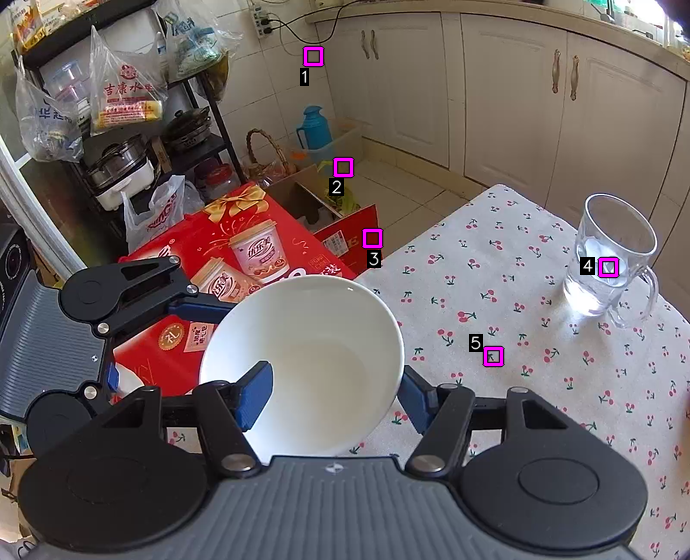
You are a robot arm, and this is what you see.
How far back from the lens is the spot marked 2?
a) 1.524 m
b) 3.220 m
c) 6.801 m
a
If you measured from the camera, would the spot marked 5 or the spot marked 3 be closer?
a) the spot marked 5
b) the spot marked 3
a
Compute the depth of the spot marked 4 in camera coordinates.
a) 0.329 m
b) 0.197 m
b
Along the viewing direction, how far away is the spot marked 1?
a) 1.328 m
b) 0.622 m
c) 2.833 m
a
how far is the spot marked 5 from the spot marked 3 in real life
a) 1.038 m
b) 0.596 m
b
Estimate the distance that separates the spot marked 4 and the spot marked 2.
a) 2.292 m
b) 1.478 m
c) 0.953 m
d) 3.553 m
b
